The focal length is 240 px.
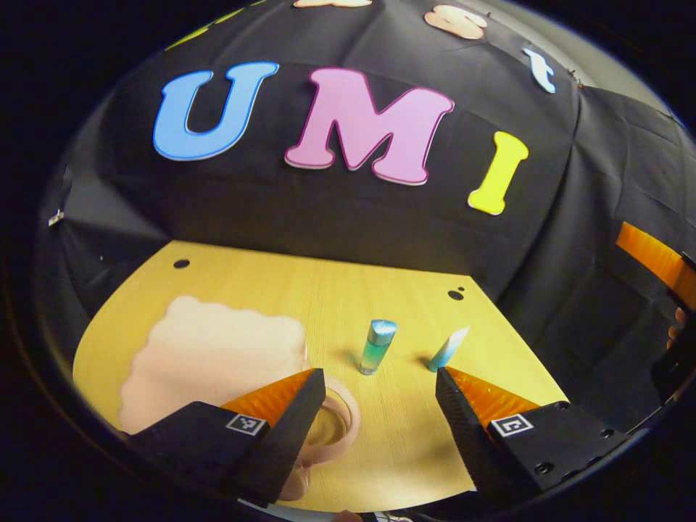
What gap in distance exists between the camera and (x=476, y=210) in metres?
0.624

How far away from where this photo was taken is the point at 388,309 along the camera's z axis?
0.571 m

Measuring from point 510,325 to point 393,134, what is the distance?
0.688m

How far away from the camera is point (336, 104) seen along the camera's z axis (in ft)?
1.364

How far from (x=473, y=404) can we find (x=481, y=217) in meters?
0.709

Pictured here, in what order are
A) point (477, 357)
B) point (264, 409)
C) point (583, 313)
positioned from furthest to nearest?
point (583, 313)
point (477, 357)
point (264, 409)

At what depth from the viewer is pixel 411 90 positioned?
0.396 m

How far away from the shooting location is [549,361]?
62.2 cm

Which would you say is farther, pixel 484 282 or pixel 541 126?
pixel 484 282

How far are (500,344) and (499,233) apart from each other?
0.439 m

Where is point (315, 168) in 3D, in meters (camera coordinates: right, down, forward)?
(-0.087, -0.249, 0.522)

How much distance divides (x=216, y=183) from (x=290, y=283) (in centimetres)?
36.8

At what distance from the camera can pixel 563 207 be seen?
603 mm

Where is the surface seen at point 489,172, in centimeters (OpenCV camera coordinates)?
(39.9, -29.9, 54.7)

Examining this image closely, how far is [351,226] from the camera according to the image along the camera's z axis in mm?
641

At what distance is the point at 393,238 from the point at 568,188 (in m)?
0.763

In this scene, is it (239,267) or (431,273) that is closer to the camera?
(239,267)

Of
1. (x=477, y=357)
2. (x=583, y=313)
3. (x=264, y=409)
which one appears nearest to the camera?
(x=264, y=409)

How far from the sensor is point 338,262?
0.739 m

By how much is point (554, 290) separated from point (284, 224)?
1.028m

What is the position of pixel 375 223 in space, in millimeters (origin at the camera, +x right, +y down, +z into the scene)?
(73, -117, 637)

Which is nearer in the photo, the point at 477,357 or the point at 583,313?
the point at 477,357

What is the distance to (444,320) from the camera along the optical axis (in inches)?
21.89
